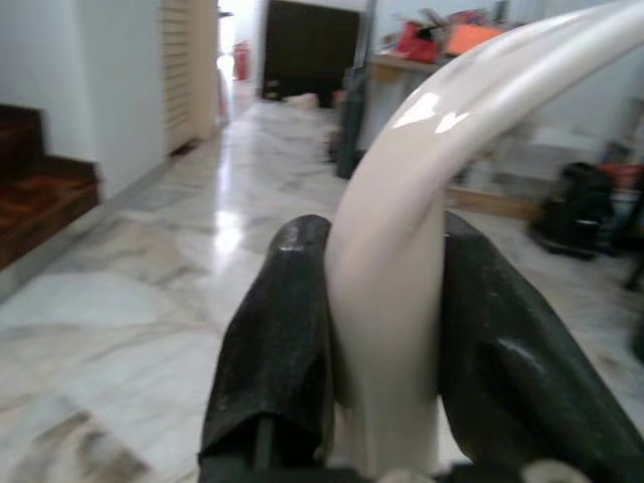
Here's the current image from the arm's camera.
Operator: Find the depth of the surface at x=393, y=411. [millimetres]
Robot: ~72 mm.
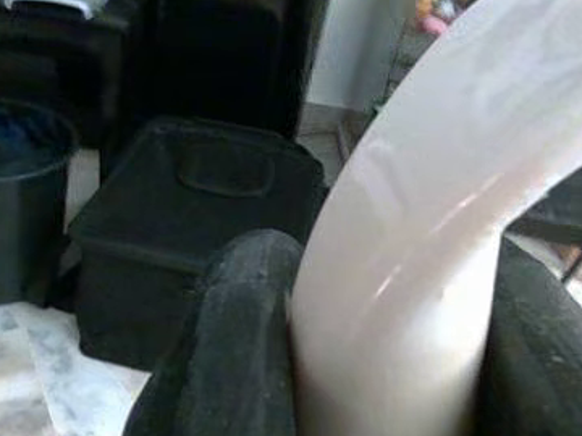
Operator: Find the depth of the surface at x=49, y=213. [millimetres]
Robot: ~1033 mm.
